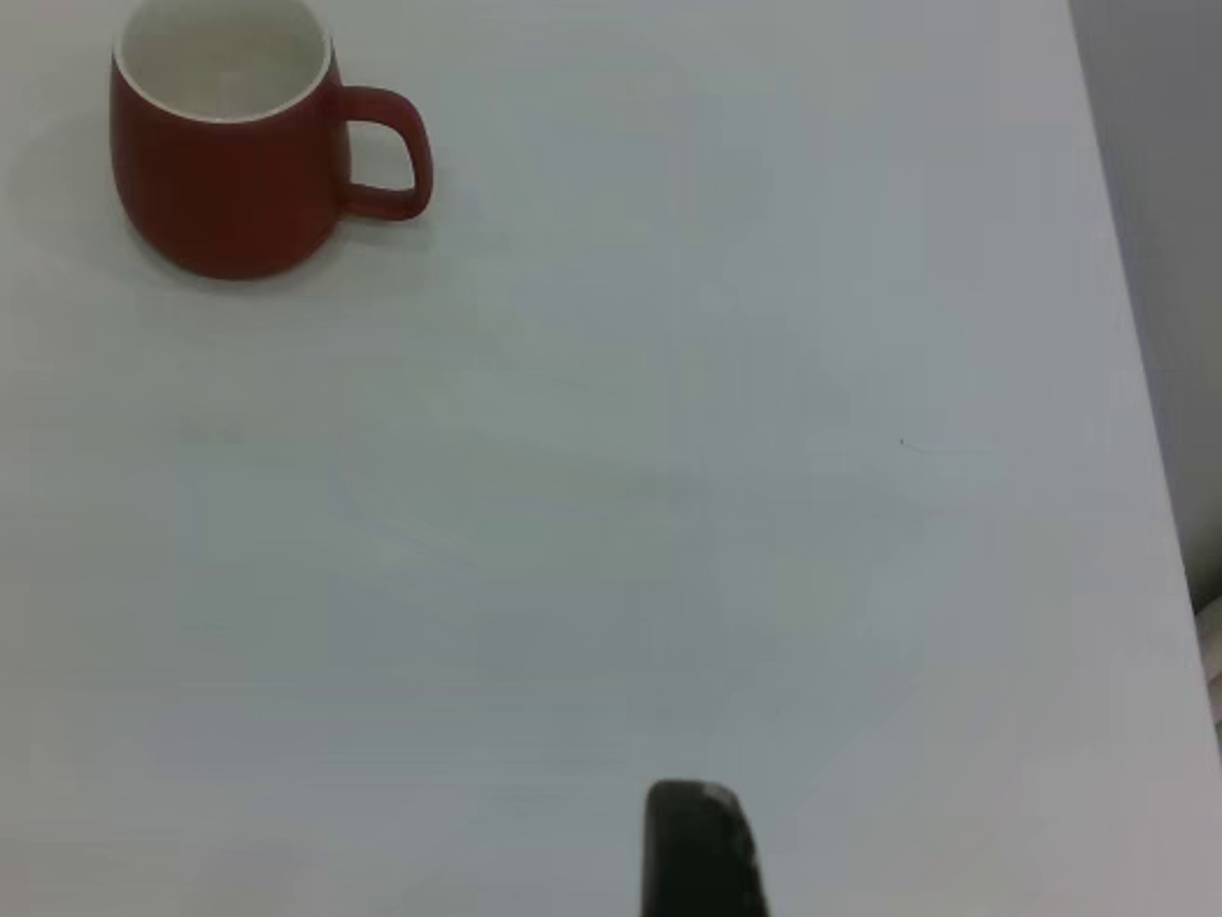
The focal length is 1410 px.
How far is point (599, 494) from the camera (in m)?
0.548
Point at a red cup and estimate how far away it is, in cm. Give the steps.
Location: (224, 143)
Endpoints: (114, 176), (342, 81)
Apparent span = √((342 - 114)² + (176 - 81)²) = 247 px
Actual span ≈ 9.7 cm
Distance from the camera = focal length × actual span / apparent span = 1410 × 9.7 / 247 = 55.4 cm
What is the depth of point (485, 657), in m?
0.510
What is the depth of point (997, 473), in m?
0.570
